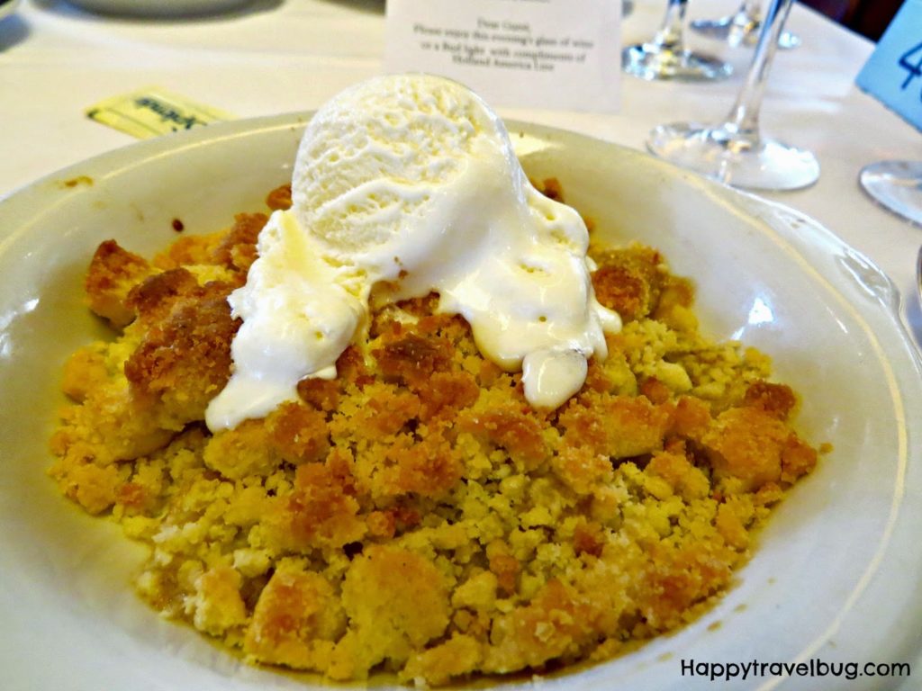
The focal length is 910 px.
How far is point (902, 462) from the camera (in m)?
0.196
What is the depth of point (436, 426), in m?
0.207
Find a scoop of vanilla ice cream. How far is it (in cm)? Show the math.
Position in the image: (420, 240)
Opposite edges: (250, 270), (585, 229)
Size in the image = sqrt((585 - 250)^2 + (270 - 229)^2) = 337 px
Actual size ≈ 8.8 cm
Distance from the camera = focal length * actual size / size in the image = 910 * 8.8 / 337 = 23.8 cm
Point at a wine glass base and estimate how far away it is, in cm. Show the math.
Position in the image: (735, 156)
Opposite edges: (650, 138), (818, 176)
Size in the image = sqrt((818 - 650)^2 + (176 - 138)^2) = 172 px
Actual size ≈ 6.5 cm
Distance from the camera = focal length * actual size / size in the image = 910 * 6.5 / 172 = 34.4 cm
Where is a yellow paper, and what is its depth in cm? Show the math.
Position in the image: (154, 112)
Opposite edges: (87, 112), (231, 116)
Size in the image = sqrt((231 - 87)^2 + (116 - 112)^2) = 144 px
Actual size ≈ 5.3 cm
Distance from the camera = focal length * actual size / size in the image = 910 * 5.3 / 144 = 33.5 cm
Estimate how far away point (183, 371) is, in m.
0.209
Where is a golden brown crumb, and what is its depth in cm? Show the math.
Position in the image: (113, 281)
Opposite edges: (112, 324), (117, 243)
Size in the image = sqrt((117 - 112)^2 + (324 - 243)^2) = 81 px
Actual size ≈ 2.1 cm
Distance from the camera = focal length * actual size / size in the image = 910 * 2.1 / 81 = 23.6 cm
